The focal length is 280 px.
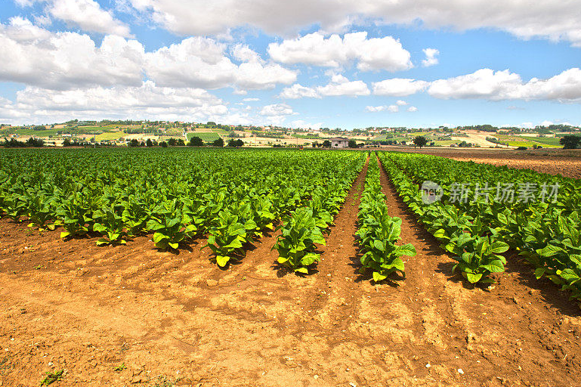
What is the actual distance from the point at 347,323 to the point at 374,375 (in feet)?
3.46

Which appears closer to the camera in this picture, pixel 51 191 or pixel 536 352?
pixel 536 352

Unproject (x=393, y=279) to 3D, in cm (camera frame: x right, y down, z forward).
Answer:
(217, 181, 590)

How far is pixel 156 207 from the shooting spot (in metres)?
7.36

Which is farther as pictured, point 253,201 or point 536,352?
point 253,201

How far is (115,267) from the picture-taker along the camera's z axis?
6.16 meters

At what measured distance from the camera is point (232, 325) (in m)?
4.34

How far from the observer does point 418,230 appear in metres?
9.74

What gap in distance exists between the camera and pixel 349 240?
27.8ft

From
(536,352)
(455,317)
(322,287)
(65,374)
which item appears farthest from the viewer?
(322,287)

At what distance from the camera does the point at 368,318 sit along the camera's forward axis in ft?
15.2

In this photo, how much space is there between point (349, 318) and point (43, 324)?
4651mm

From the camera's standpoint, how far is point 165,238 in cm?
687

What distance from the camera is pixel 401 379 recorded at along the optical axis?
3422mm

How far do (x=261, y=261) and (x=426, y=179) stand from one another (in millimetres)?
14108

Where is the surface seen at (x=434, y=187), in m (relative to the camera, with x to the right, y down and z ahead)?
(7.33, -0.32, 14.23)

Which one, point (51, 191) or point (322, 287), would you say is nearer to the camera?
point (322, 287)

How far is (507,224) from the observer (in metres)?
6.88

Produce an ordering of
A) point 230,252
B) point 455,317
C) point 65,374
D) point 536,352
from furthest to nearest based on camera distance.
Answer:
point 230,252 > point 455,317 > point 536,352 > point 65,374

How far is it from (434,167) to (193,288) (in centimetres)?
2199

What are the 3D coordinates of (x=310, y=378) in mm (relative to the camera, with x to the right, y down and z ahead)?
(237, 2245, 3383)

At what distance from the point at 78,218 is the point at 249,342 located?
641 centimetres

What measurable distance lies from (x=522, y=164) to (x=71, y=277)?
165ft
